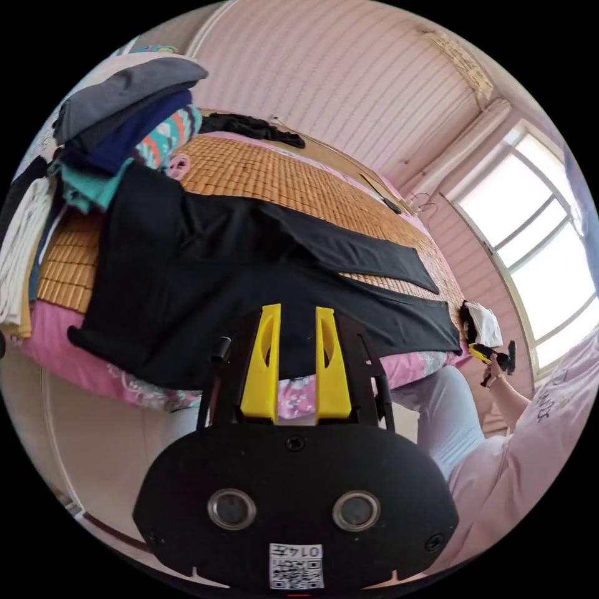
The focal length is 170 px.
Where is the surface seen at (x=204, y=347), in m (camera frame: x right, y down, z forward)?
(-0.136, 0.059, 0.216)

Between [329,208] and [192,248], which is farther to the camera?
[329,208]

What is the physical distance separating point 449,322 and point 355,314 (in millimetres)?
612

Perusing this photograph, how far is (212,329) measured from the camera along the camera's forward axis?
0.758 feet

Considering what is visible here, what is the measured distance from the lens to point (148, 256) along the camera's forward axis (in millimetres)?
212

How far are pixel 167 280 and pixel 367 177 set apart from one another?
1693mm

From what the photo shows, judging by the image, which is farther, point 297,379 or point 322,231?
point 322,231

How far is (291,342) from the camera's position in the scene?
28.2 cm

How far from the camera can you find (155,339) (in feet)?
0.610

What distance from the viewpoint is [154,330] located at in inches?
7.44

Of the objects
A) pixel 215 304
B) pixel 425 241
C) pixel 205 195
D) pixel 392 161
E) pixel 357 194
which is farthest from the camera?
pixel 392 161

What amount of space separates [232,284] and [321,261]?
203mm

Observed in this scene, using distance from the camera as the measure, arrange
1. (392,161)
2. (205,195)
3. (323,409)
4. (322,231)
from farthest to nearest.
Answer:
1. (392,161)
2. (322,231)
3. (205,195)
4. (323,409)

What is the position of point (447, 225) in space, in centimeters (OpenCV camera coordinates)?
(174.1, -95.4, 154.0)

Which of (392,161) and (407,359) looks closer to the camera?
(407,359)

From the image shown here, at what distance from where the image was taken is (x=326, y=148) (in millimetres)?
1281

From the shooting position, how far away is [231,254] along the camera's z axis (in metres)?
0.289

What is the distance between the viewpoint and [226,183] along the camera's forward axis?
1.304 feet

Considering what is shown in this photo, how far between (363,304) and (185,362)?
36.8cm

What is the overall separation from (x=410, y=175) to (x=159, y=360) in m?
3.026

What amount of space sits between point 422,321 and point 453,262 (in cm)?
176.0

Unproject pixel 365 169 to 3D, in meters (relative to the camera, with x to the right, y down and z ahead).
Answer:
(0.699, -1.498, 1.520)

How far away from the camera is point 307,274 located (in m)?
0.350
